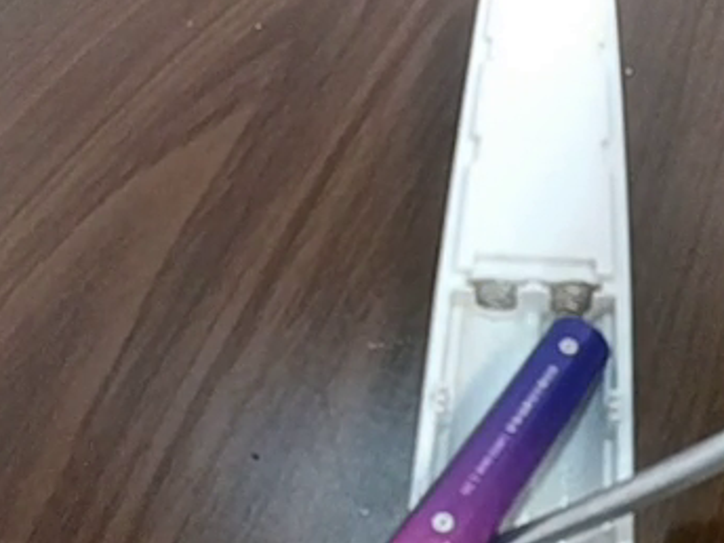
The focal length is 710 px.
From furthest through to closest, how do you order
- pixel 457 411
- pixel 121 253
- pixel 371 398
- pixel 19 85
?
pixel 19 85
pixel 121 253
pixel 371 398
pixel 457 411

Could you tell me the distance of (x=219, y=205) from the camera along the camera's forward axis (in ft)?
0.472

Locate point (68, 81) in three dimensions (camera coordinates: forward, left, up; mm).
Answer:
(170, 77, 47)

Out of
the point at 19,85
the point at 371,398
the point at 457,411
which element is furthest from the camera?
the point at 19,85

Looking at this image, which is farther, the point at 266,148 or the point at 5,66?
the point at 5,66

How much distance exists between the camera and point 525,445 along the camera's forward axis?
0.085 meters

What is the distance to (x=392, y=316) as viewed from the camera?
12.7 centimetres

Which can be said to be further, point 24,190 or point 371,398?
point 24,190

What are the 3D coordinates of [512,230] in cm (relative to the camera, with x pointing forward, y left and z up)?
(10.8, -2.3, 0.6)

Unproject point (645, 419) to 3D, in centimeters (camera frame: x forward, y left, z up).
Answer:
(11.2, -4.8, -2.6)

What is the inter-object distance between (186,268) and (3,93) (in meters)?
0.084

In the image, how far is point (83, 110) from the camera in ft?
0.536

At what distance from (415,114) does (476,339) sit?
0.066 meters

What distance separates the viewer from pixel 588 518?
3.01 inches

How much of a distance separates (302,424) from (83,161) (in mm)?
82

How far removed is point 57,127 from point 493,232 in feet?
0.369

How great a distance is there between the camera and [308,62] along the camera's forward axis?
0.542 ft

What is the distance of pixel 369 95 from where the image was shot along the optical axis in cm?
15.8

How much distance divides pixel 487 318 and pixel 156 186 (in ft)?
0.262

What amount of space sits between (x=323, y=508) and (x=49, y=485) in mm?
50

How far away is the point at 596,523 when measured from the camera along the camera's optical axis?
7.6 centimetres

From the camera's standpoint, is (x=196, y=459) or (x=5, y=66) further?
(x=5, y=66)

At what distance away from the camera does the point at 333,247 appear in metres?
0.136
